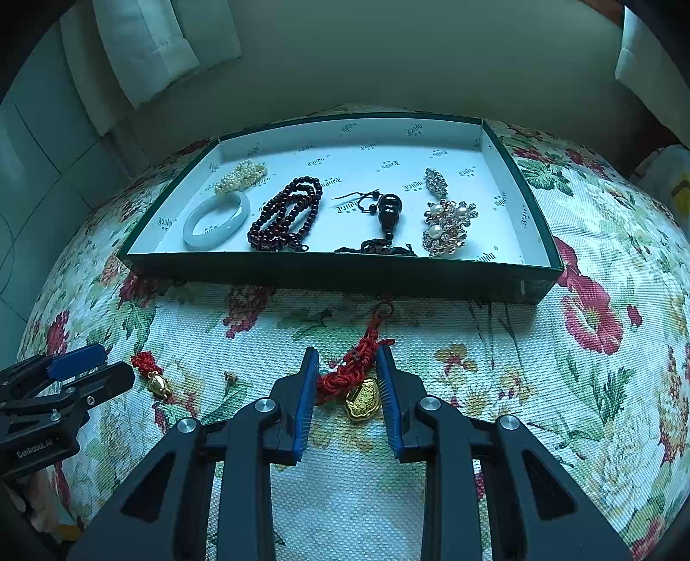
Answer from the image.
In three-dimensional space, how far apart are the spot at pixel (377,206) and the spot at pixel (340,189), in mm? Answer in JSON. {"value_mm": 44}
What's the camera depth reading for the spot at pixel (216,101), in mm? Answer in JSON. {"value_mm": 415}
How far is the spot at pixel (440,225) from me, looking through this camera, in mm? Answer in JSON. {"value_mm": 163}
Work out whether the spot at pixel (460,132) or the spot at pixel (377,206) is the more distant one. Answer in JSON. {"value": "spot at pixel (460,132)"}
